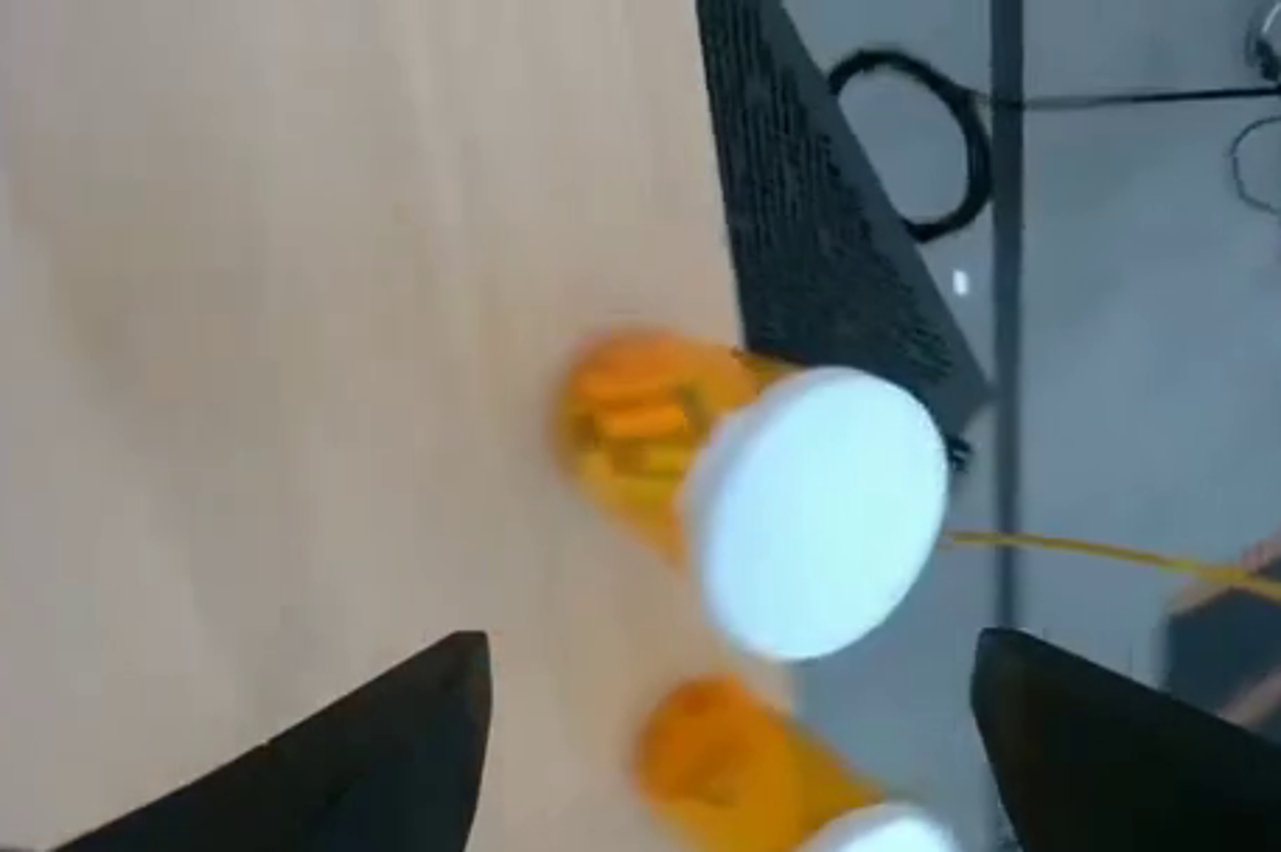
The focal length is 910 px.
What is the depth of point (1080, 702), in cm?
8.4
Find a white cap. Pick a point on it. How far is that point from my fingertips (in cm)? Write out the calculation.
Where the fingertips would meet: pixel (731, 662), depth ~ 10.9 cm
White cap: pixel (817, 486), depth ~ 13.1 cm
Ahead = object depth - fingertip depth = 13.1 - 10.9 = 2.2 cm
Right of the fingertips ~ 1.5 cm
Down from the fingertips ~ -2.2 cm
Straight-line distance = sqrt(ahead**2 + right**2 + down**2) = sqrt(2.2**2 + 1.5**2 + (-2.2)**2) = 3.5 cm
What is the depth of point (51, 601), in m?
0.146
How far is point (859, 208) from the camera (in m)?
0.721
